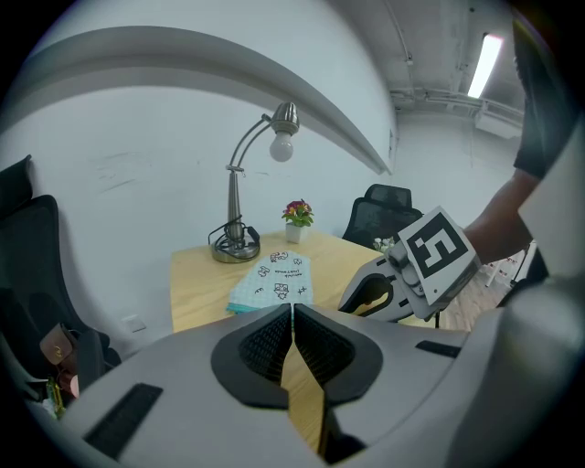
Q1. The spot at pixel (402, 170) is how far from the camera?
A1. About 2.50 m.

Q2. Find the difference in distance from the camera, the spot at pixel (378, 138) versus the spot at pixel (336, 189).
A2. About 0.22 m.

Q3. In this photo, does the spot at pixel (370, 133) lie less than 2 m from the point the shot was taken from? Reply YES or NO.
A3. YES.

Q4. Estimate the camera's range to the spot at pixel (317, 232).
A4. About 0.66 m.

